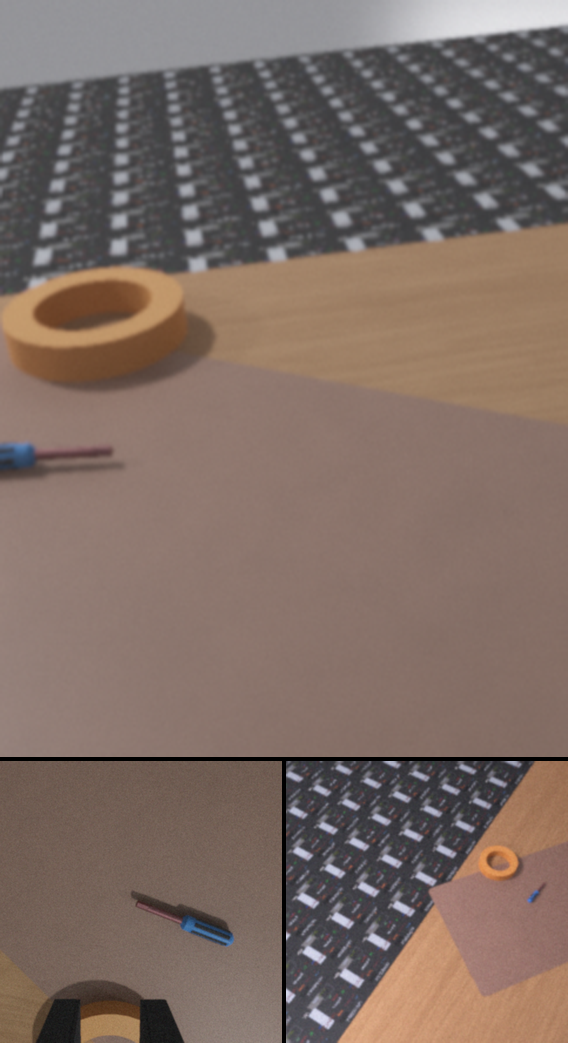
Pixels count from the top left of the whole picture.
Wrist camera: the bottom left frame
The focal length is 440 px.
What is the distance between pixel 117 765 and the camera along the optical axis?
33.5 cm

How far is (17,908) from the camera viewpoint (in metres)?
0.358

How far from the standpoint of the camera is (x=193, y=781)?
0.343m

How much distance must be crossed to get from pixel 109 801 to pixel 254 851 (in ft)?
0.404

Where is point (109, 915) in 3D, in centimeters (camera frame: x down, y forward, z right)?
(1.2, 36.5, -2.7)

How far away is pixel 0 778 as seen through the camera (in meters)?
0.331

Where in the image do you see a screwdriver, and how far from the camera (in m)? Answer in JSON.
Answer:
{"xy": [192, 925], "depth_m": 0.359}

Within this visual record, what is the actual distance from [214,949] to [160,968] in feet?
0.161

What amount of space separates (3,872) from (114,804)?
4.13 inches

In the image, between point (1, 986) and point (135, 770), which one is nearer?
point (135, 770)

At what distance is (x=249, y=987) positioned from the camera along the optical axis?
39.2 centimetres

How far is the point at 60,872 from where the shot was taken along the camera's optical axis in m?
0.353

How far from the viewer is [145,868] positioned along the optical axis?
35.8 cm

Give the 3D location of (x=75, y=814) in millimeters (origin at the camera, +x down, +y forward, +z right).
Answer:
(-69, 342, -52)

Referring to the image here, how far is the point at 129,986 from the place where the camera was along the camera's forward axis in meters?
0.383

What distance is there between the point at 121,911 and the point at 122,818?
0.252 feet
